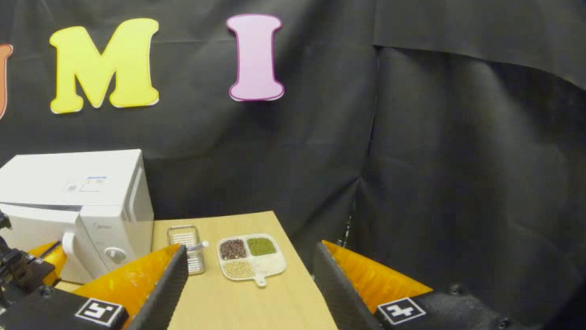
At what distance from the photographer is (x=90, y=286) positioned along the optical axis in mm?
72

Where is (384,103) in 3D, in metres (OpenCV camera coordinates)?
(0.355, -0.253, 0.902)

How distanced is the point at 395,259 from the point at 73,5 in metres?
1.50

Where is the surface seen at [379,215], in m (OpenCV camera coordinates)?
(0.363, 0.235, 0.998)

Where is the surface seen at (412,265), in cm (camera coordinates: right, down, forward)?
(47.2, 43.0, 83.1)

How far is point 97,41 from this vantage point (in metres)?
0.48

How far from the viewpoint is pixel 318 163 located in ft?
3.11

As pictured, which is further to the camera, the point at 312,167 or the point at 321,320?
the point at 312,167

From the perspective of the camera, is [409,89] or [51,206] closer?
[51,206]

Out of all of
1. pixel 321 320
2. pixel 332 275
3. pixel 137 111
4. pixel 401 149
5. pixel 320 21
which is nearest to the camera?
pixel 332 275

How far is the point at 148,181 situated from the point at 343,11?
0.94 meters

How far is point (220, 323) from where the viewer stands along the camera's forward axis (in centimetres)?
40.5

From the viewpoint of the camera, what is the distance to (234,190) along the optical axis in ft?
2.81

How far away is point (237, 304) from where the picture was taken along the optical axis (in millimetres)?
458

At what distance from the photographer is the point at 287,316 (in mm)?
444

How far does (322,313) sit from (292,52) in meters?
0.80

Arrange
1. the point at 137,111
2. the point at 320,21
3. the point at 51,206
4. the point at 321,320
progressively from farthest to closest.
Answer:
1. the point at 320,21
2. the point at 137,111
3. the point at 321,320
4. the point at 51,206

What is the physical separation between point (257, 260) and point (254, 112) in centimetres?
48.8

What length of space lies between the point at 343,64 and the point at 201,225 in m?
0.75

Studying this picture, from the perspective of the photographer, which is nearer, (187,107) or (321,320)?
(321,320)

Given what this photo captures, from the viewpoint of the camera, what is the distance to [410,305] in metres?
0.08

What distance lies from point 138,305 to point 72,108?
2.526 feet

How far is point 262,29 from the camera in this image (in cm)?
67.0
